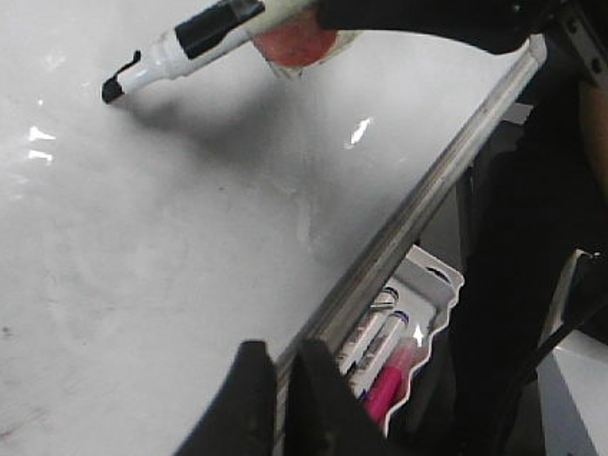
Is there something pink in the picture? Yes, there is.
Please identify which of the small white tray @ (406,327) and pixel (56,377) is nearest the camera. Pixel (56,377)
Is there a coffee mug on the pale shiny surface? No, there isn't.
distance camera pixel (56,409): 20.1 cm
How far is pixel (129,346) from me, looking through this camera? 22.4 cm
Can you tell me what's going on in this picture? A black-tipped marker is held against a smudged, pale glossy board, with a light-coloured tray holding more pens beyond the board's metal-looking edge.
